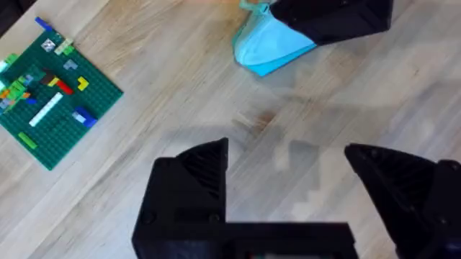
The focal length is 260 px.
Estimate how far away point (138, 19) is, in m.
0.417
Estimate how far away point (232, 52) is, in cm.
41.0
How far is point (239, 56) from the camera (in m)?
0.369
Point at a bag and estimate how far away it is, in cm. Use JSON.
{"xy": [270, 47], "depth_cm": 35.9}
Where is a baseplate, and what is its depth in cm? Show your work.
Location: (51, 108)
Edges: (13, 135), (86, 59)
Size in the image = sqrt((86 - 13)**2 + (135 - 59)**2) = 105 px
Actual size ~ 15.9 cm
Distance = focal length * actual size / size in the image = 260 * 15.9 / 105 = 39.4 cm
